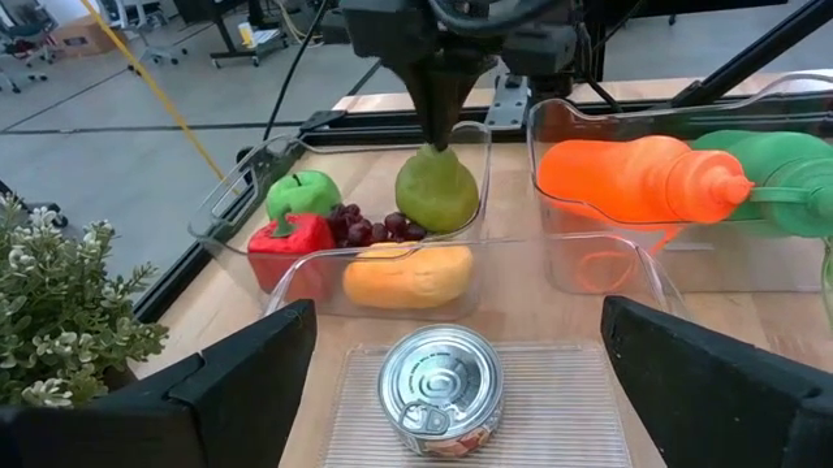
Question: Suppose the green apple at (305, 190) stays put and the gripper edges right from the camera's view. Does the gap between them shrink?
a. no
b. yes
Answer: a. no

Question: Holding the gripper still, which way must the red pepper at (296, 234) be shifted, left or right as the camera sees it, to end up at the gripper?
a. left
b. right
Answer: b. right

